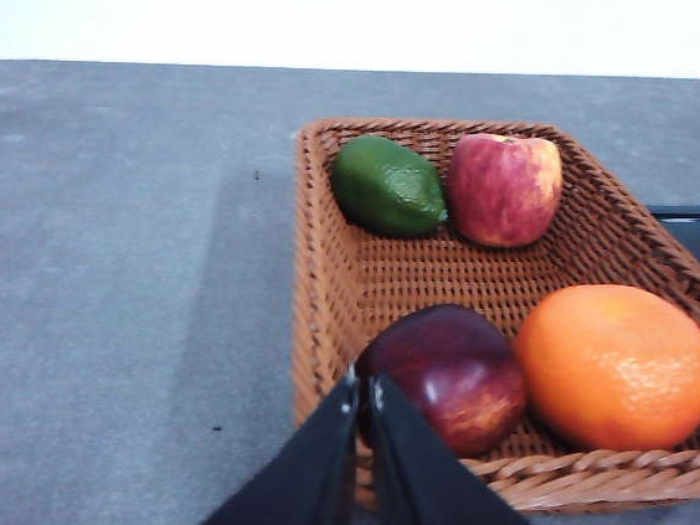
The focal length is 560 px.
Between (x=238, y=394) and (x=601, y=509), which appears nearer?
(x=601, y=509)

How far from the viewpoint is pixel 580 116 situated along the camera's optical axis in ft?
1.980

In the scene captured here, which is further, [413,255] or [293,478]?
[413,255]

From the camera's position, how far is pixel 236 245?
37.7 cm

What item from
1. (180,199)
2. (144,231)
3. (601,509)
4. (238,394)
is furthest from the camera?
(180,199)

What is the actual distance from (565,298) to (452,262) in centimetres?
11.7

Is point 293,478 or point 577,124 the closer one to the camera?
point 293,478

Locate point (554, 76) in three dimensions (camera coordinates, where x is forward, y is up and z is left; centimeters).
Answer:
(71.6, 23.9, -26.2)

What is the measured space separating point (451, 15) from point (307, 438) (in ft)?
2.170

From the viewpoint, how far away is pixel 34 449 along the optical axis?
246mm

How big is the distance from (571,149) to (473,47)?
0.358m

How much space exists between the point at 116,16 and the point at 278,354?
1.678 ft

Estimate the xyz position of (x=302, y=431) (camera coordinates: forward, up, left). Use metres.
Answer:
(0.100, -0.030, 0.008)

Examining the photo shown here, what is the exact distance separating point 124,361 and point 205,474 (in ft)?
0.270

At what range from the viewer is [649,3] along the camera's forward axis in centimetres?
67.1

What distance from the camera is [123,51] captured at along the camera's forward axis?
0.654m

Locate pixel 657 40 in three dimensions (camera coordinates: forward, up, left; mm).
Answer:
(702, 281, -389)

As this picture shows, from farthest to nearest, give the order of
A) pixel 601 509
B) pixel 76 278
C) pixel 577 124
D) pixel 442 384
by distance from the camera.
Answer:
pixel 577 124, pixel 76 278, pixel 601 509, pixel 442 384

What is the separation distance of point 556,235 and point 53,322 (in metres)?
0.304

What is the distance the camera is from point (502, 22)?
67.1 cm

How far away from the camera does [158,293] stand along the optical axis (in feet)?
1.092

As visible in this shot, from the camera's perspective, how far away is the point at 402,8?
2.133 ft

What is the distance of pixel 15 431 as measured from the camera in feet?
0.830
